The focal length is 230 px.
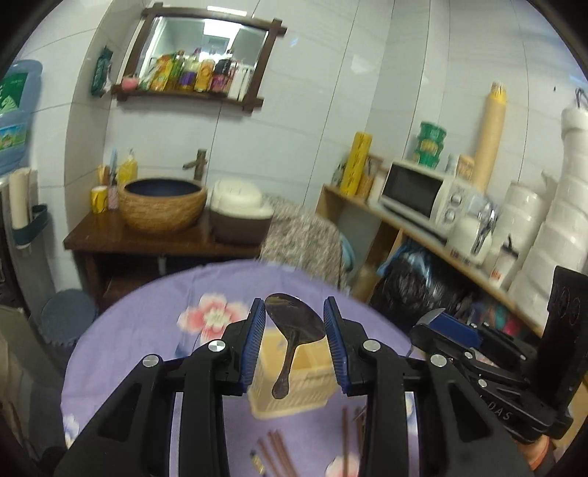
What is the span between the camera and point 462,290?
0.654m

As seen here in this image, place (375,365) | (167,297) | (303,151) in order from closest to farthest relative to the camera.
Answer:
(375,365), (167,297), (303,151)

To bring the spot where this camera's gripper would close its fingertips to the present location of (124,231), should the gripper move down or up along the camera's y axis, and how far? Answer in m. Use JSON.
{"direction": "up", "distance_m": 0.090}

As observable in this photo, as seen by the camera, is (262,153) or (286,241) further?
(262,153)

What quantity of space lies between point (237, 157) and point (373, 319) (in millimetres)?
972

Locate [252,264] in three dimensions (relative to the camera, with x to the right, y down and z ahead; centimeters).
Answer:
(-12.3, 5.2, 64.5)

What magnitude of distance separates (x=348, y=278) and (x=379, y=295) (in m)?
0.492

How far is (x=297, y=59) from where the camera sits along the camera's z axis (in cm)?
90.3

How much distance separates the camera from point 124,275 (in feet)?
2.638

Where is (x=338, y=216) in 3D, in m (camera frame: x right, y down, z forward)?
(0.292, -0.202, 1.488)

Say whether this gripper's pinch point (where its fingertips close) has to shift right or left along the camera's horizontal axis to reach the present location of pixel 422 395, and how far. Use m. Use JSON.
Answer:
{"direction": "right", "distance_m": 0.047}

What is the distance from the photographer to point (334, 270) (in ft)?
3.405

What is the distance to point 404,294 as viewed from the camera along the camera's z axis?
75.3 cm

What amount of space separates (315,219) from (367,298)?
0.564 metres

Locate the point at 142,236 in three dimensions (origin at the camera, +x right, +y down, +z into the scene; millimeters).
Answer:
(-533, -36, 662)

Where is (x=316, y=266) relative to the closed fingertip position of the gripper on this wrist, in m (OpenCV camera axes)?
(0.096, 0.052, 0.837)

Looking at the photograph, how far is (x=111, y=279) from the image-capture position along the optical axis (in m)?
0.751

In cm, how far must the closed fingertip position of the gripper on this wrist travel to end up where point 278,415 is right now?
28.6

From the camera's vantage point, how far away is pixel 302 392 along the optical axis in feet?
0.842

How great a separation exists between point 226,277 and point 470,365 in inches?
22.01

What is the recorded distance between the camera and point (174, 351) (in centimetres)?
33.9

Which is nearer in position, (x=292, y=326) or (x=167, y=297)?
(x=292, y=326)

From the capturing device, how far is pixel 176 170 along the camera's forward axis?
3.165 feet

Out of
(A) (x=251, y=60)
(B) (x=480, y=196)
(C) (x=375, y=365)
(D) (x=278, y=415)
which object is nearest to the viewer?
(C) (x=375, y=365)

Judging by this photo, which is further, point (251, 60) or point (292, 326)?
point (251, 60)

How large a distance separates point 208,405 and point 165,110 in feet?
3.853

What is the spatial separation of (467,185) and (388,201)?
420mm
